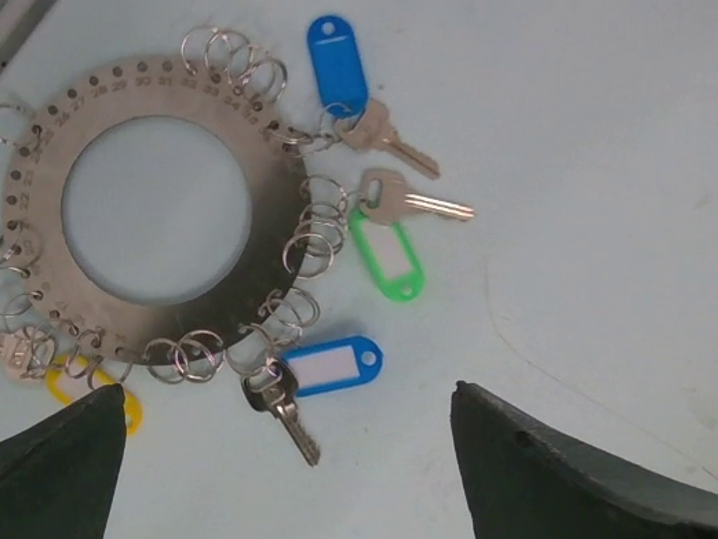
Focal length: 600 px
If the arm is centered on the green tag near <385, 244> and needs to be centered on the yellow-tagged key near <59, 381>, does it move left or right in the camera view?
left

Which direction, left or right, do you sweep the green tag near <385, 244> to get it closer to the gripper, as the camera sees it?
left

Suppose the photo fades out column by column, beginning on the left. Is the yellow-tagged key near <59, 381> gone before the middle of the picture?
yes

